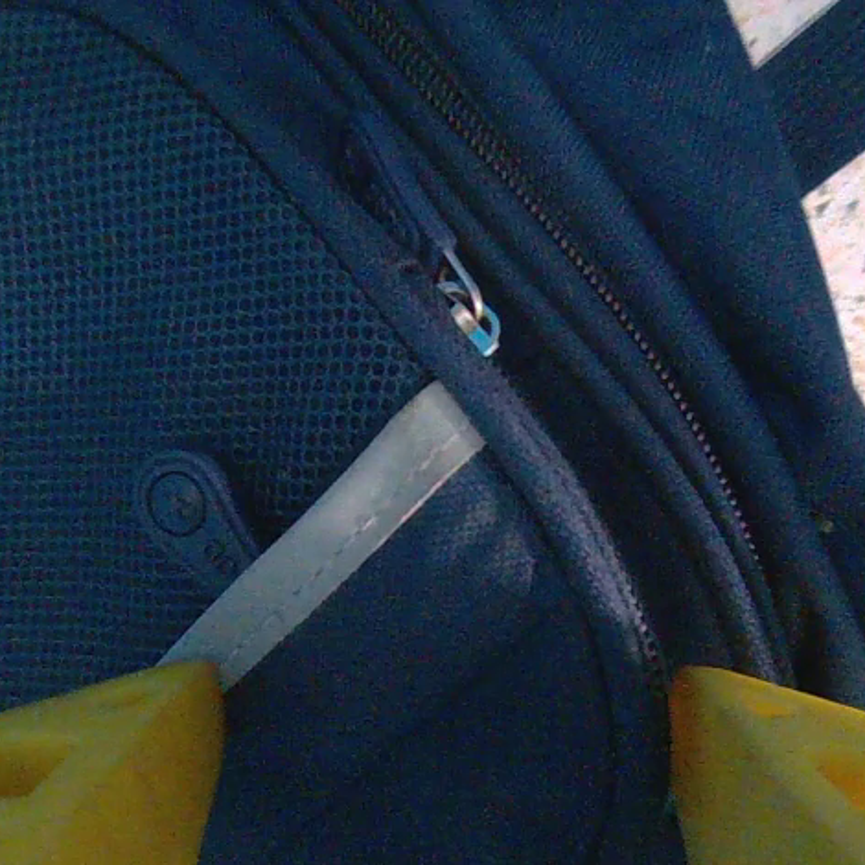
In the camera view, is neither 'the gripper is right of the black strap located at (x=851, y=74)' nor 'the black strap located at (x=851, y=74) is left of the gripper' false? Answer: no
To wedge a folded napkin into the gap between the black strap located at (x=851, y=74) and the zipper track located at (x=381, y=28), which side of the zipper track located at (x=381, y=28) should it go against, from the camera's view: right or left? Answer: right
